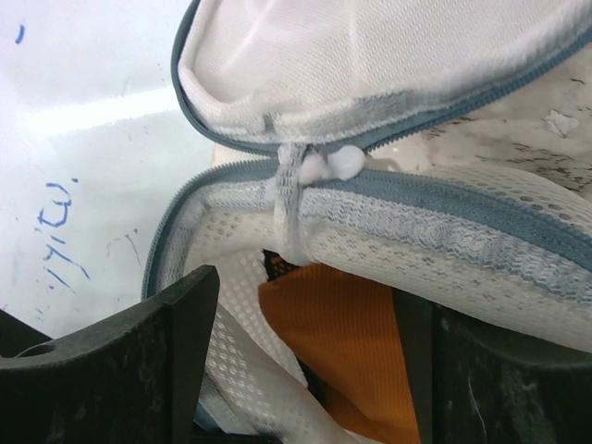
Question: Please report the distance between the lens and the spot at column 323, row 249.
Answer: About 10.0cm.

Question: How distant is the spot at column 71, row 367 from the orange bra @ column 342, row 341?
Answer: About 10.7cm.

Question: If I'm looking through this camera, how far away is the spot at column 393, row 416?
Answer: About 16.2cm.

Question: depth from camera for the orange bra @ column 342, row 341
Answer: About 15.4cm.

Question: Depth estimate for the spot at column 262, row 273, please.
Answer: About 15.2cm.

Question: nearer the camera? the spot at column 71, row 367 or the spot at column 176, row 177
Answer: The spot at column 71, row 367.

